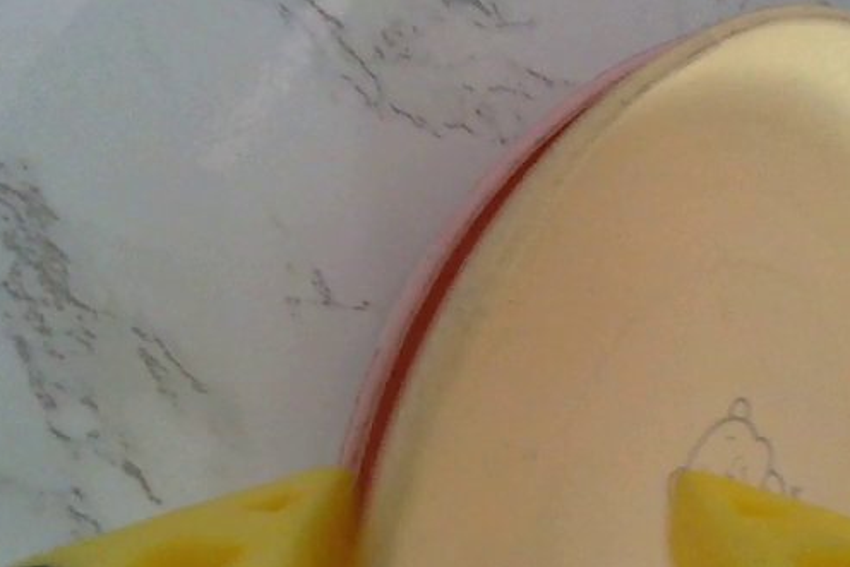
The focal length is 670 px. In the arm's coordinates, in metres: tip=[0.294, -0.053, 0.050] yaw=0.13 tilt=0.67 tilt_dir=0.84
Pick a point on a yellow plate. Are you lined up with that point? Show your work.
Yellow plate: pixel (732, 316)
Going straight down, the gripper lands at: (446, 459)
Offset right in the picture ≈ 0.069 m
Offset up in the picture ≈ 0.021 m
Picture right, in the arm's axes = (cos(yaw), sin(yaw)) = (cos(0.13), sin(0.13)) = (0.992, 0.130)
Picture up, in the arm's axes = (-sin(yaw), cos(yaw)) = (-0.130, 0.992)
Move = offset right × picture right + offset up × picture up = 0.069 × (0.992, 0.130) + 0.021 × (-0.130, 0.992) = (0.066, 0.030) m
Target = tip + move = (0.294, -0.053) + (0.066, 0.030) = (0.360, -0.023) m
Distance to move = √(0.066² + 0.030²) = 0.072 m
Lined up (within 0.02 m)? 0.072 ≥ 0.02, so no
